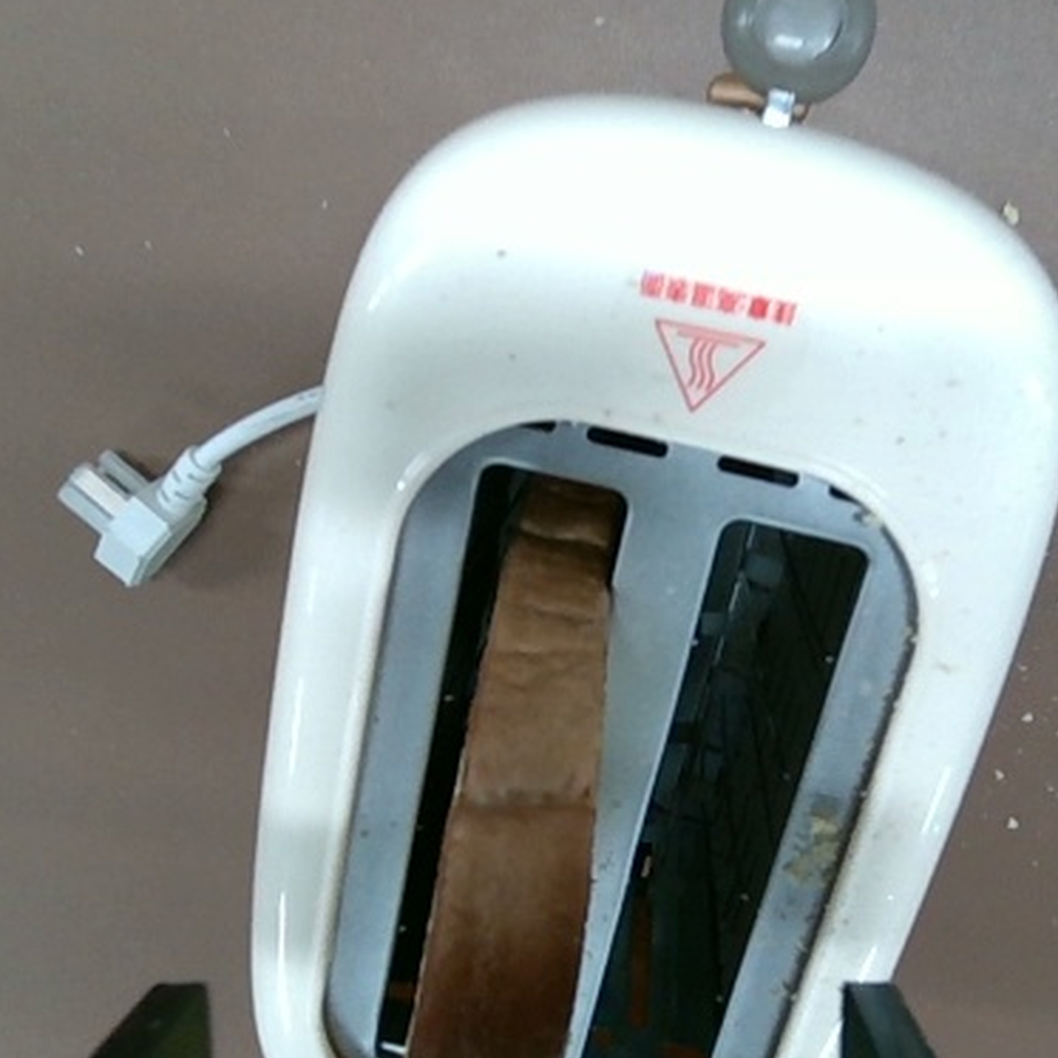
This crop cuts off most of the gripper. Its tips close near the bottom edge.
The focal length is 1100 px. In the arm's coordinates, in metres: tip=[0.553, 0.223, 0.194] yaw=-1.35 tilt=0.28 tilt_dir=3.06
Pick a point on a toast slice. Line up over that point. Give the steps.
Toast slice: at (517, 835)
Spot straight below the gripper: (527, 1009)
Error right in the picture ≈ 0.002 m
Error up in the picture ≈ 0.038 m
Picture right, in the arm's axes = (cos(yaw), sin(yaw)) = (cos(-1.35), sin(-1.35)) = (0.219, -0.976)
Picture up, in the arm's axes = (-sin(yaw), cos(yaw)) = (0.976, 0.219)
Move = error right × picture right + error up × picture up = 0.002 × (0.219, -0.976) + 0.038 × (0.976, 0.219) = (0.038, 0.006) m
New position = tip + move = (0.553, 0.223) + (0.038, 0.006) = (0.591, 0.229) m
Distance to move = √(0.038² + 0.006²) = 0.038 m
Lined up already (within 0.02 m)? 0.038 ≥ 0.02, so no
